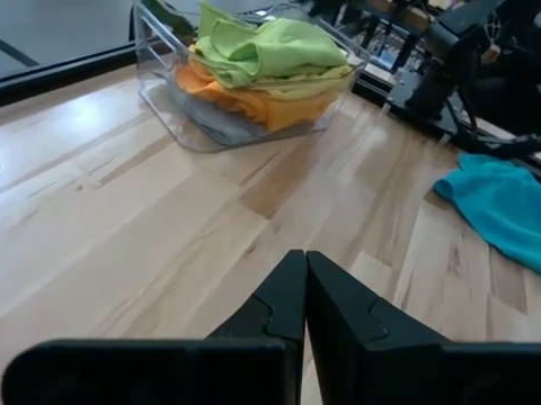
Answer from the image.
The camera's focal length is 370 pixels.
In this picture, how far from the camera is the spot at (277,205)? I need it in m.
~0.372 metres
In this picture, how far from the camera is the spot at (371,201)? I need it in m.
~0.423 metres
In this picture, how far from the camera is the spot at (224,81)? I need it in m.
~0.404 metres
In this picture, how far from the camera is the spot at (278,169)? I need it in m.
~0.418 metres
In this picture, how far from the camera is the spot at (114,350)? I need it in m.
~0.035 metres
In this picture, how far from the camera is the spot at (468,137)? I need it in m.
~0.589 metres
